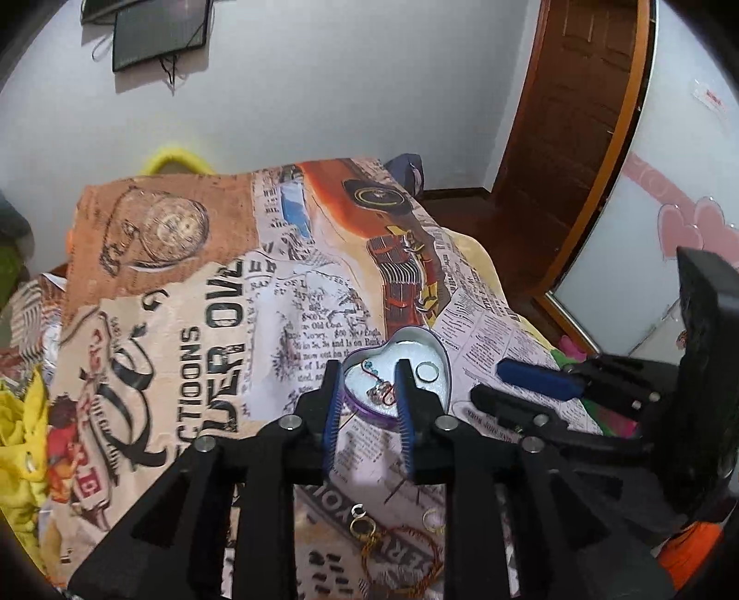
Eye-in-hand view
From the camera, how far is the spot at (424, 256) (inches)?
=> 17.1 inches
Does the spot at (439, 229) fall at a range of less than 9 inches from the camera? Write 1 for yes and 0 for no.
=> 0
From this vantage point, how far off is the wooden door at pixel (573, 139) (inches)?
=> 47.1 inches
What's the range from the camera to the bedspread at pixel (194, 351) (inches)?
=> 9.1 inches
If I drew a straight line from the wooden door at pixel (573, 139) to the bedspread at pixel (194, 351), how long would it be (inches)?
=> 78.1 inches
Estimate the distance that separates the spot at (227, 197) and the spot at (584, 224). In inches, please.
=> 47.2 inches
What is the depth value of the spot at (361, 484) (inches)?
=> 7.5 inches
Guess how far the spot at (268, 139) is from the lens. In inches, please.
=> 42.1 inches
